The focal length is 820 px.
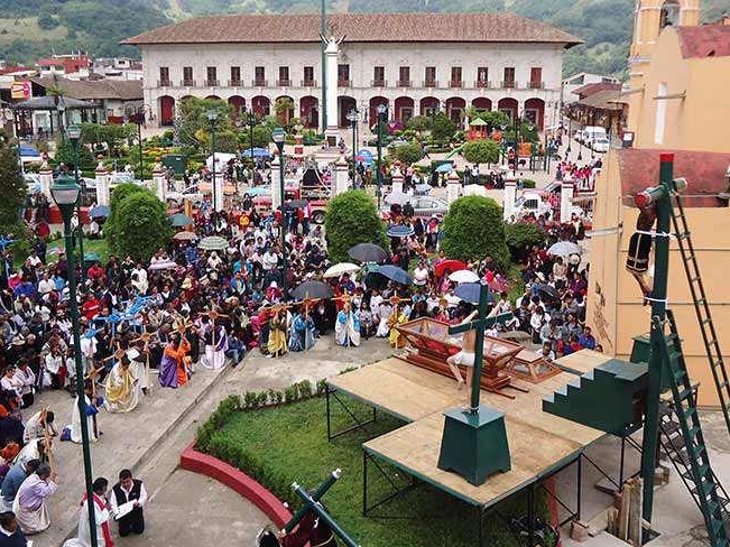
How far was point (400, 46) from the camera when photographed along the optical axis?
6639 cm

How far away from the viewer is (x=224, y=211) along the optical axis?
26.8m

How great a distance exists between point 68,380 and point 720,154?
11.8 metres

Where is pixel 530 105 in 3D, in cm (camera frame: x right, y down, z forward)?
(1359, -1372, 6748)

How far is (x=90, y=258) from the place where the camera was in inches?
790

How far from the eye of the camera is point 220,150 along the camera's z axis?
150ft

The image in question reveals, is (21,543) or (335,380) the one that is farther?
(335,380)

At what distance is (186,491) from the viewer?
11.3m

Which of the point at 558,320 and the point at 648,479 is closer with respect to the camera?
the point at 648,479

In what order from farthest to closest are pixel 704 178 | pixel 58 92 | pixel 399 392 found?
pixel 58 92 > pixel 704 178 > pixel 399 392

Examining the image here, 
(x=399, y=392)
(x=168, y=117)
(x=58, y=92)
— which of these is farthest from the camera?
(x=168, y=117)

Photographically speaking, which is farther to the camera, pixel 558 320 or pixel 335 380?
pixel 558 320

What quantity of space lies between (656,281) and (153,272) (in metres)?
13.8

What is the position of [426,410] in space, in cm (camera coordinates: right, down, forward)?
(80, 178, 1067)

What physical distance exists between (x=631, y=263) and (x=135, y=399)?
325 inches

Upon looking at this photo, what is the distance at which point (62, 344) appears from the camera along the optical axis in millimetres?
14263

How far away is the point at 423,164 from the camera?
47.0 metres

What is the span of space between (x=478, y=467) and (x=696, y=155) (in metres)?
7.78

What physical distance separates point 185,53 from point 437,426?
2534 inches

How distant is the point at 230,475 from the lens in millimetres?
11338

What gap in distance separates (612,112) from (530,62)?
859 centimetres

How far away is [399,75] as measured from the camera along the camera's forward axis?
67260 millimetres

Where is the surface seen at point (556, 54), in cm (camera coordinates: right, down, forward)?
(1512, -1728, 6499)
